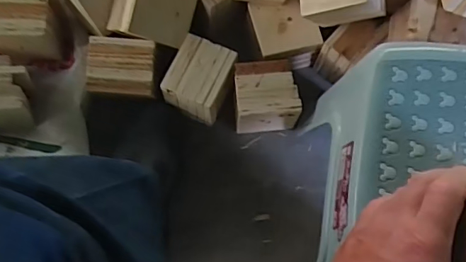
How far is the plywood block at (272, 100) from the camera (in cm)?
71.5
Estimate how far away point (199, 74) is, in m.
0.67
